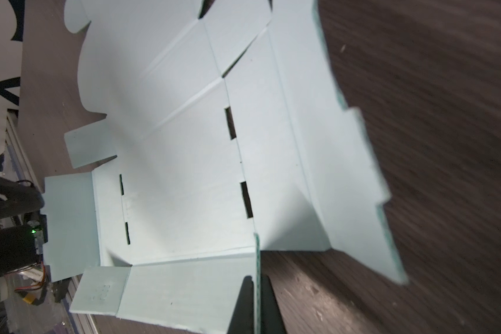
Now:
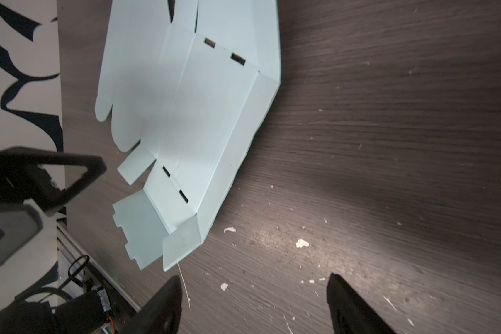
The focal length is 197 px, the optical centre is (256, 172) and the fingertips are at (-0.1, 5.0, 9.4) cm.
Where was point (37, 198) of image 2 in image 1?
out of view
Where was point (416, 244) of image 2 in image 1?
out of view
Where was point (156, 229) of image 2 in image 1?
[88, 240]
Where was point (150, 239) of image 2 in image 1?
[76, 250]
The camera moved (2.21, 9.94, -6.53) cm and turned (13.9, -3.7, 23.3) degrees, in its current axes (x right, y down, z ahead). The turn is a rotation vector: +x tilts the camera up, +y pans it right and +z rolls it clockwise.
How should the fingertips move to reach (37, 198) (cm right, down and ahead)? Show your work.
Same point in image 1: out of view, so can't triangulate
Depth ~ 19.2 cm
Right of the camera = (x - centre x) * depth / focal length = (37 - 256) * 19.2 / 197 = -21.3 cm
Down from the camera = (y - centre y) * depth / focal length = (198 - 172) * 19.2 / 197 = 2.5 cm
From the fingertips = (right, down, depth) - fingertips = (-21.3, 2.5, 19.2) - (-0.1, 5.0, 9.4) = (-21.2, -2.5, 9.8) cm
Between the fingers? no
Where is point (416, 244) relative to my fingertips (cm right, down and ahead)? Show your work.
Same point in image 1: out of view, so can't triangulate
Depth ~ 11.9 cm
Right of the camera ~ 9.7 cm
Down from the camera ~ 4.1 cm
From the fingertips = (right, down, depth) - fingertips = (9.7, 4.1, 11.9) - (-0.1, 5.0, 9.4) = (9.8, -0.9, 2.5) cm
Between the fingers? no
